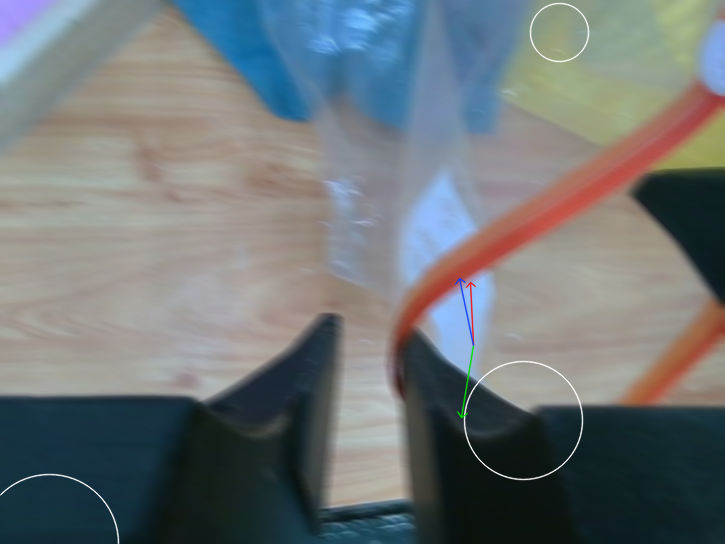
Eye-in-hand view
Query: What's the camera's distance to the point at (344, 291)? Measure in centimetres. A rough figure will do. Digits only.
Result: 36
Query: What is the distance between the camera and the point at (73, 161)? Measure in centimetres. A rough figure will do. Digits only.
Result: 32
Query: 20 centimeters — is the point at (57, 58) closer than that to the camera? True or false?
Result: false
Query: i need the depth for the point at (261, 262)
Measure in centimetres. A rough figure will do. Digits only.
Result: 35
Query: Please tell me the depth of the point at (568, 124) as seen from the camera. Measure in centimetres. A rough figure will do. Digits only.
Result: 37
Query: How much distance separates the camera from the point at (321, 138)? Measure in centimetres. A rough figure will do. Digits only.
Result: 35
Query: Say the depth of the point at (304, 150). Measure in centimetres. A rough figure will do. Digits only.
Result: 35
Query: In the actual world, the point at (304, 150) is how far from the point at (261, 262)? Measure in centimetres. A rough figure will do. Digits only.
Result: 9
